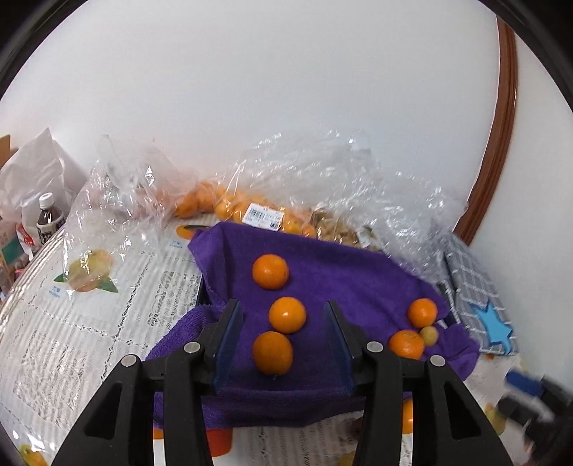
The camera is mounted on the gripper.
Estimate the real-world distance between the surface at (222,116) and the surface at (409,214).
0.387 metres

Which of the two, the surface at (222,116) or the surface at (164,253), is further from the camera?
the surface at (222,116)

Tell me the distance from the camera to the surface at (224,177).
0.341 metres

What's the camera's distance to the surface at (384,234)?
0.349 metres

